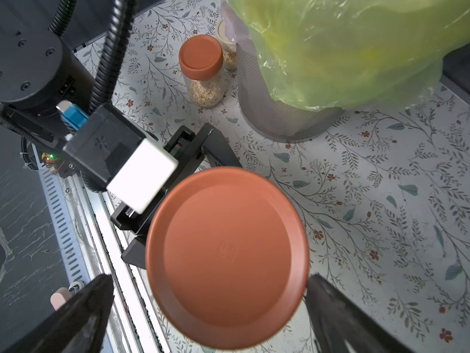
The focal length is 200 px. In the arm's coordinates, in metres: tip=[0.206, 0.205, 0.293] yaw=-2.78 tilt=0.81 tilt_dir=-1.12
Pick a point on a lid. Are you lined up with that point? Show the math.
Lid: pixel (227, 256)
Going straight down, the gripper lands at: (212, 285)
Gap right in the picture ≈ 0.008 m
Gap up in the picture ≈ 0.012 m
Picture right, in the arm's axes = (cos(yaw), sin(yaw)) = (cos(-2.78), sin(-2.78)) = (-0.935, -0.354)
Picture up, in the arm's axes = (-sin(yaw), cos(yaw)) = (0.354, -0.935)
Move = gap right * picture right + gap up * picture up = 0.008 * (-0.935, -0.354) + 0.012 * (0.354, -0.935) = (-0.003, -0.014) m
New position = tip + move = (0.206, 0.205) + (-0.003, -0.014) = (0.203, 0.191) m
Length of the move = sqrt((-0.003)^2 + (-0.014)^2) = 0.014 m
Lined up (within 0.02 m)? 0.014 < 0.02, so yes
